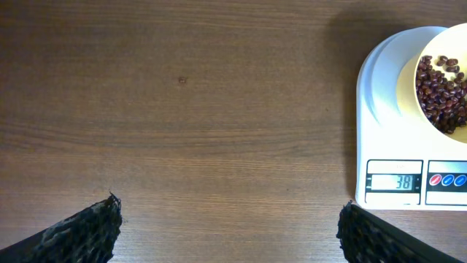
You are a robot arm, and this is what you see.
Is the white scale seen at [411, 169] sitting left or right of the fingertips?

Right

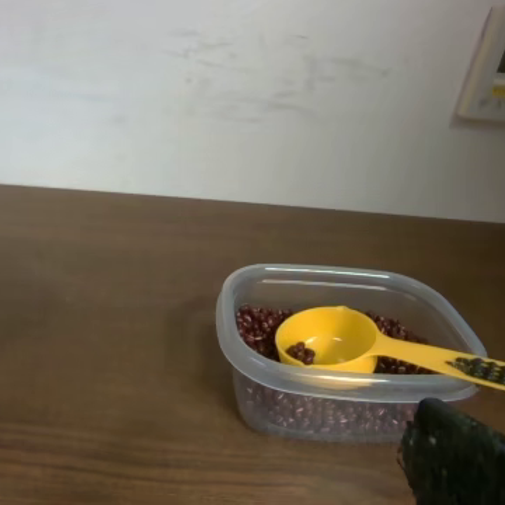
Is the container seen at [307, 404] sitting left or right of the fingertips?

Right

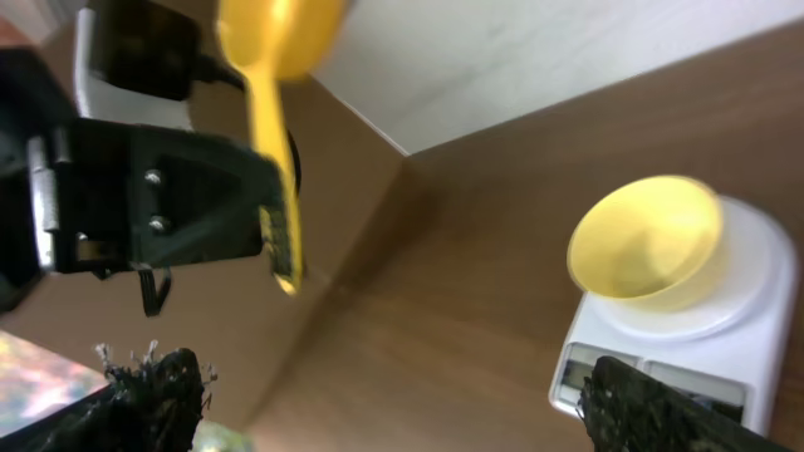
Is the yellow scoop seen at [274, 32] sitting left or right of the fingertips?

Left

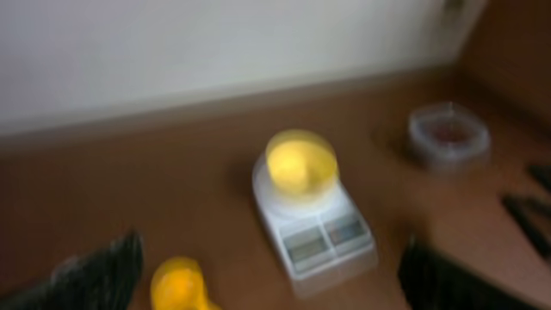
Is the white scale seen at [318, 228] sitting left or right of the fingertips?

Right

